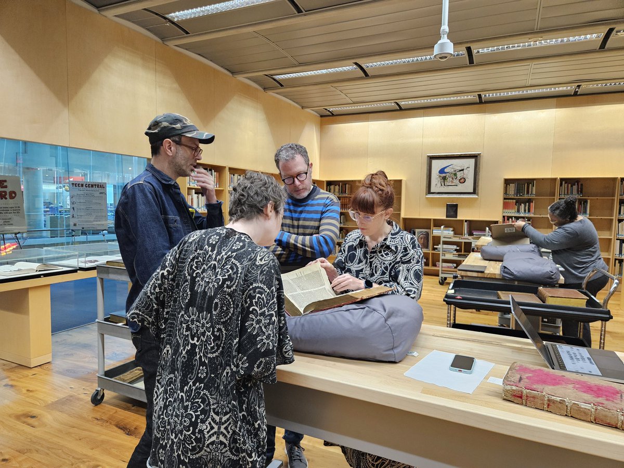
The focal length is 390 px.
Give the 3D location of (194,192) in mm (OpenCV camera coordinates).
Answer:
(-1804, -633, 5938)

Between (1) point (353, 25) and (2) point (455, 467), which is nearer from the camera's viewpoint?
(2) point (455, 467)

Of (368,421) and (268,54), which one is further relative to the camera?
(268,54)

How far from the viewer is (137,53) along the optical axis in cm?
477

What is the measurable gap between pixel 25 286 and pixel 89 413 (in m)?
1.35

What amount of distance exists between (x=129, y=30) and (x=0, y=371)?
3.88 meters

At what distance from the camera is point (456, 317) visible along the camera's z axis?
549 cm

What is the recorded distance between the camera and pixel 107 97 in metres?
4.45

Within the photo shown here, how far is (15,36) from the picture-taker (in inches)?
141

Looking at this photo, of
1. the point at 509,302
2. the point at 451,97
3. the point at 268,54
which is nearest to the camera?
the point at 509,302

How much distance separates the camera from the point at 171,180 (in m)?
1.69

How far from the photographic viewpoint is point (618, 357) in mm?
1272

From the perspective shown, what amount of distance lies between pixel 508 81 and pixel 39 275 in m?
7.32

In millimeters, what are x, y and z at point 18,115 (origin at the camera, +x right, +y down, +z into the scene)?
(-2765, -1121, 3658)

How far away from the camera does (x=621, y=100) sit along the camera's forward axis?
23.8 ft

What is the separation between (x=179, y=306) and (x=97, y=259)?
3466 millimetres

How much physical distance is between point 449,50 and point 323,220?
55.1 inches

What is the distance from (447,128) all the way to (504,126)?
111 cm

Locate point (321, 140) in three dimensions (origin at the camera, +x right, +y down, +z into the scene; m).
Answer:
(0.24, -2.33, 9.62)

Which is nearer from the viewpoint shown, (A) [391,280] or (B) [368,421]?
(B) [368,421]

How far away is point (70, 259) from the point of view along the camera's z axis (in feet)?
12.7

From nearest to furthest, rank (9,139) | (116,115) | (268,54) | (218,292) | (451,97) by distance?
(218,292) → (9,139) → (116,115) → (268,54) → (451,97)

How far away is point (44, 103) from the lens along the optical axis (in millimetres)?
3848
